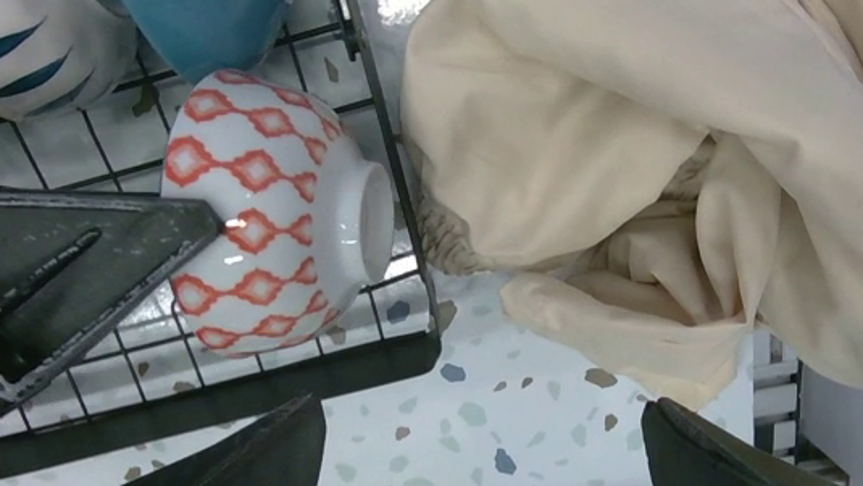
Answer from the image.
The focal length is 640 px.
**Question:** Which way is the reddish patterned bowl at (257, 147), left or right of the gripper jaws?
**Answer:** Left

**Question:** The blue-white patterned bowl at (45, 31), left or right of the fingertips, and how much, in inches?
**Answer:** 6.2in to the left

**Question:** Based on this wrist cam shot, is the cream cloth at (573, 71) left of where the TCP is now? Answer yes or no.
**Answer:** No

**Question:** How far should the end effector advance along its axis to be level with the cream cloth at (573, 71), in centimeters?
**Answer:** 14.6cm

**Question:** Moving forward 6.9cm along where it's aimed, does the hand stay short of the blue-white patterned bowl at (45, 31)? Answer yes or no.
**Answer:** Yes

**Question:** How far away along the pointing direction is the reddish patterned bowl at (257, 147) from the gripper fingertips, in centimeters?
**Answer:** 10.4cm

